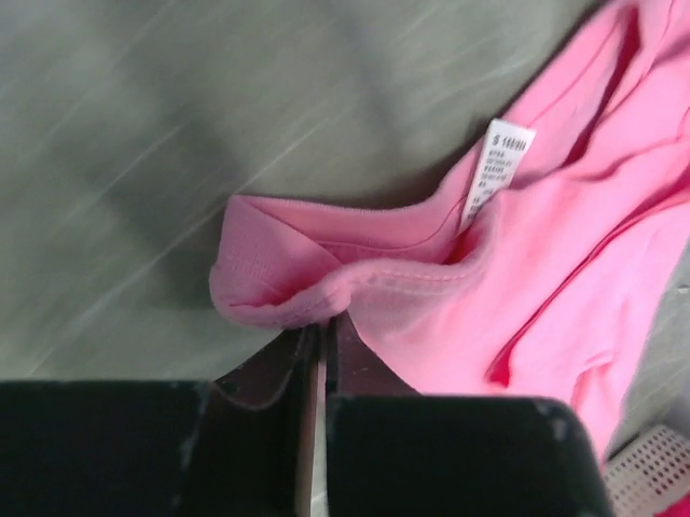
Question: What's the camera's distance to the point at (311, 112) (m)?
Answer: It's 0.113 m away.

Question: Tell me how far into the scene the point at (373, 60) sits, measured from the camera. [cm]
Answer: About 11.3 cm from the camera.

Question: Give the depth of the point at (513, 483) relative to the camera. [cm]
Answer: The depth is 2.9 cm.

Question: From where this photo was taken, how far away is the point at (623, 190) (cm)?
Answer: 19.5 cm or so.

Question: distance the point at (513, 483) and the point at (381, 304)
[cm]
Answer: About 11.9 cm, straight-line.

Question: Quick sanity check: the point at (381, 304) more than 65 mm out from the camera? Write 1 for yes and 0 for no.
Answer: 1

